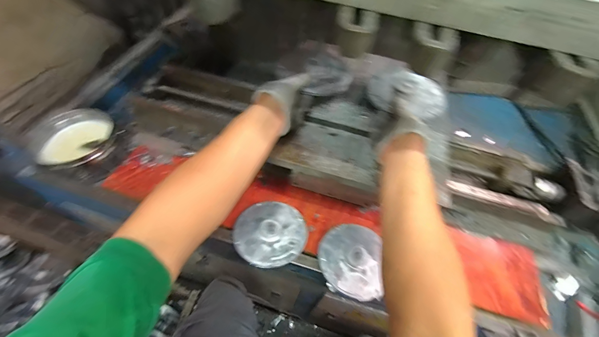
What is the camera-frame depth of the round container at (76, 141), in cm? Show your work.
Edges: (28, 148), (114, 124)
Actual size across the view ~ 20.2 cm
Apparent size = sqrt((114 - 28)**2 + (148 - 124)**2) = 89 px
Focal length ~ 270 px
Depth = focal length * actual size / apparent size = 270 * 20.2 / 89 = 61.3 cm
